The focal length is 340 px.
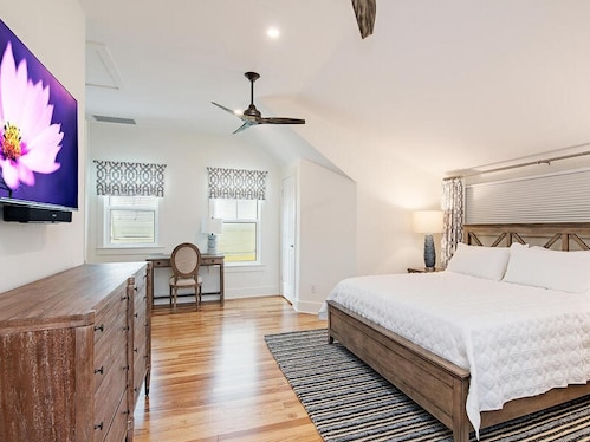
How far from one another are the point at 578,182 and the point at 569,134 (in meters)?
0.53

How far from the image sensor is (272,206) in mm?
6091

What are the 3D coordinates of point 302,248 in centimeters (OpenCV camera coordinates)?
(12, 41, 492)

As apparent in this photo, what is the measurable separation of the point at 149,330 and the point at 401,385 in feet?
6.36

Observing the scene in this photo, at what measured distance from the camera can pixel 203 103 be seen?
4.32 m

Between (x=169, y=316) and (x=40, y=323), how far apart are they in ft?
13.3

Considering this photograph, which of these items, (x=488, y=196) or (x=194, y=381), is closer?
(x=194, y=381)

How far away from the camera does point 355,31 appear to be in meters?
2.61

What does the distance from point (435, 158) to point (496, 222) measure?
3.69 ft

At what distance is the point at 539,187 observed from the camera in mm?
3480

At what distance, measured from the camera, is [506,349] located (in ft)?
6.12

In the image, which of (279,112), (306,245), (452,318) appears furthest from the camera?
(306,245)

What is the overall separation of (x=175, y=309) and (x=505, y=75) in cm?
488

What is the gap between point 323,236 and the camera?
4906mm

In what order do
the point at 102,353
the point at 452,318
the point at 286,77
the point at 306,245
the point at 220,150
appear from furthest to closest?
the point at 220,150, the point at 306,245, the point at 286,77, the point at 452,318, the point at 102,353

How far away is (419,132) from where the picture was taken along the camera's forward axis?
3.94 metres

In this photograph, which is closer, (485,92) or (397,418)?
(397,418)

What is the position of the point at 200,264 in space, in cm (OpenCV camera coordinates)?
(-140, 65, 521)

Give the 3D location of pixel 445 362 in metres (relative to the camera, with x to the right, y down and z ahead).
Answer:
(0.89, 0.83, 1.92)

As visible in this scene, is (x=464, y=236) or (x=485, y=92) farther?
(x=464, y=236)

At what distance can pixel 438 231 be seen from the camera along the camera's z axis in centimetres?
456

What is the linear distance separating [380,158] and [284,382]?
327cm

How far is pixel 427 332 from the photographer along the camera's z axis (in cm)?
211
